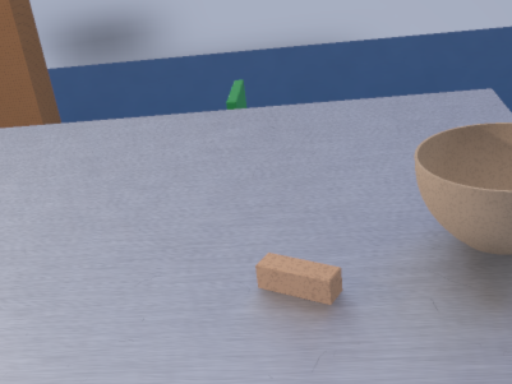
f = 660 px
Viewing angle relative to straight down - 65°
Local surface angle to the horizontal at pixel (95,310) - 0°
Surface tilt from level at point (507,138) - 84°
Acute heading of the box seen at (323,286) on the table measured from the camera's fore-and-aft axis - 56°
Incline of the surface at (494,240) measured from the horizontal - 55°
